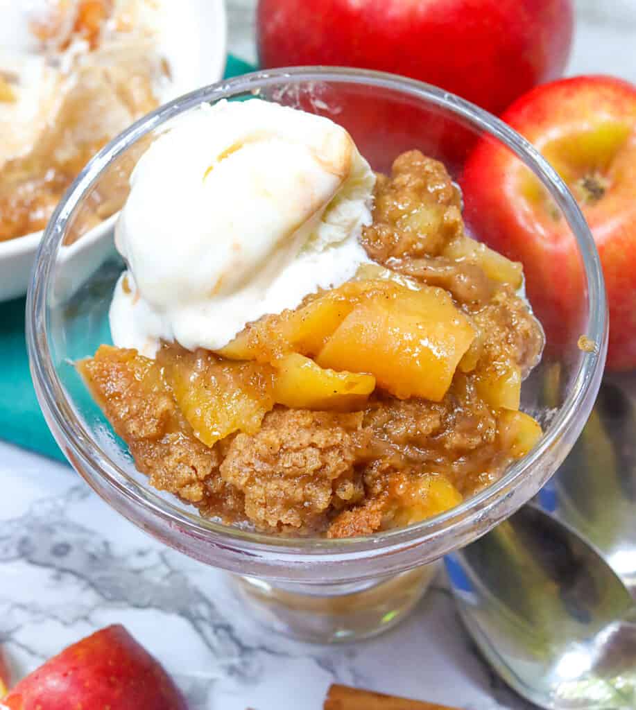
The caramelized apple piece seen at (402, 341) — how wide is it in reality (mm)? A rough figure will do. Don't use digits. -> twenty-seven millimetres
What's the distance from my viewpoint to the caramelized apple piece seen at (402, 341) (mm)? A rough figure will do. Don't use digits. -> two hundred forty-three millimetres
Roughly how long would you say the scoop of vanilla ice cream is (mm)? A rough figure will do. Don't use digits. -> fifty-eight millimetres
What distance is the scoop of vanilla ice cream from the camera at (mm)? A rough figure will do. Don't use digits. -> two hundred fifty-two millimetres
